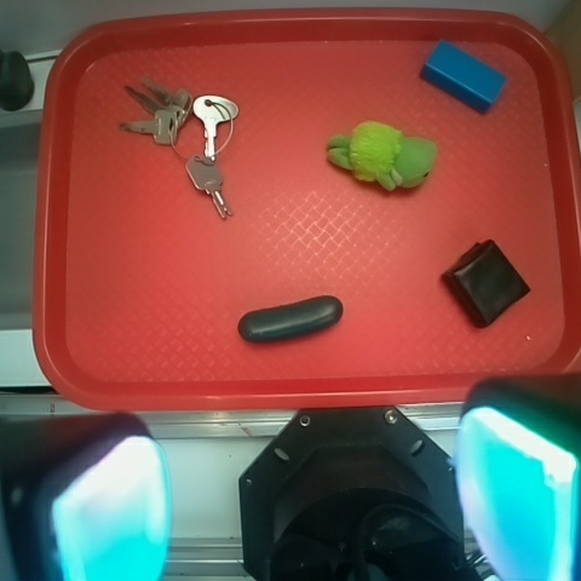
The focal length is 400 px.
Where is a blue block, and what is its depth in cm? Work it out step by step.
Pixel: (464, 75)
Edges: (429, 56), (497, 96)
Size in the image = √((497 - 429)² + (96 - 56)²) = 79 px
Actual size ≈ 5.8 cm
Distance = focal length · actual size / size in the image = 400 · 5.8 / 79 = 29.4 cm
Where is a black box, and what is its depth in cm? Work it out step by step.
Pixel: (484, 282)
Edges: (462, 256), (505, 310)
Size in the image = √((505 - 462)² + (310 - 256)²) = 69 px
Actual size ≈ 4.7 cm
Distance = focal length · actual size / size in the image = 400 · 4.7 / 69 = 27.2 cm
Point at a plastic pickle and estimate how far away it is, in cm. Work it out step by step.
Pixel: (291, 320)
Edges: (239, 332), (341, 309)
Size in the image = √((341 - 239)² + (332 - 309)²) = 105 px
Actual size ≈ 7.0 cm
Distance = focal length · actual size / size in the image = 400 · 7.0 / 105 = 26.7 cm
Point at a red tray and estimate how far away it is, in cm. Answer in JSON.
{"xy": [72, 218], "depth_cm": 28.3}
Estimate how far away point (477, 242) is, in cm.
28.3
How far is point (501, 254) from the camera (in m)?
0.270
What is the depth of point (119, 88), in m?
0.289
